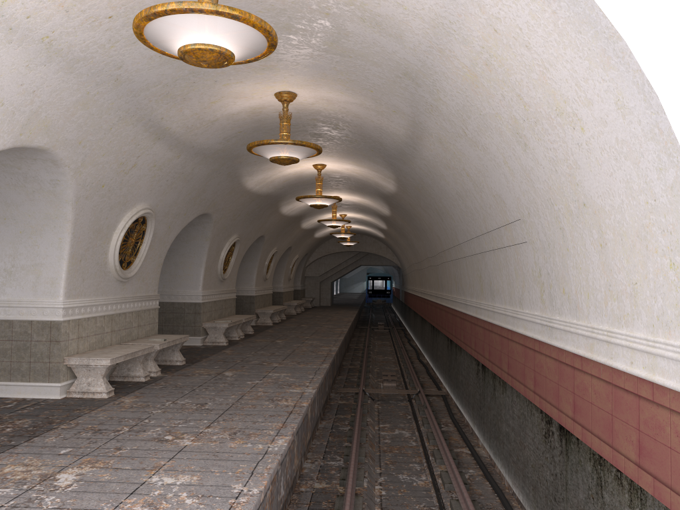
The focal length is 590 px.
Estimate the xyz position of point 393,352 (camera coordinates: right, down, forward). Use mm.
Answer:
(1996, 3632, 21988)

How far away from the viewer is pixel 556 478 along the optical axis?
5608 millimetres

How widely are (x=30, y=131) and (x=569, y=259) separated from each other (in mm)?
5106

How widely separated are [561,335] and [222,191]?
8.08 meters

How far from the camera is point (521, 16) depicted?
356 centimetres

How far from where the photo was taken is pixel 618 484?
165 inches

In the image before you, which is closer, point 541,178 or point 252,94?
point 541,178

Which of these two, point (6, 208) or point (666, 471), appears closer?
point (666, 471)

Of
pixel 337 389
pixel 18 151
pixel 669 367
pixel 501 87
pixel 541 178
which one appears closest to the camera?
pixel 669 367

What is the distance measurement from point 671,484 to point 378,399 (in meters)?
10.2

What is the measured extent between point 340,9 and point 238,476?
13.0ft

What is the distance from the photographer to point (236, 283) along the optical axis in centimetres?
1946

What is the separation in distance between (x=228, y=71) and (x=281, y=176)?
21.1 feet

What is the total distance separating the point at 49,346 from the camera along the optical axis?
7.42m

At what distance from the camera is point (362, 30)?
537 centimetres

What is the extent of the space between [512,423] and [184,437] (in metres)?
4.08

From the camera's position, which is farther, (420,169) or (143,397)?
(420,169)

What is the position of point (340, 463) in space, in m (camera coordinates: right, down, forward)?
(0.01, 2.91, 8.24)

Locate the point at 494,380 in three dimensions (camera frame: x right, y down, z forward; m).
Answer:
(2.24, 1.83, 8.55)

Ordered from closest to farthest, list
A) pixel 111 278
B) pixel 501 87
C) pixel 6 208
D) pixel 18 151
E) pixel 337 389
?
pixel 501 87 → pixel 18 151 → pixel 6 208 → pixel 111 278 → pixel 337 389

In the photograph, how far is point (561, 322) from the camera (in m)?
5.13

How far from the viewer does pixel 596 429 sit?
4.36 metres

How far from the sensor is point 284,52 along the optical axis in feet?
21.0
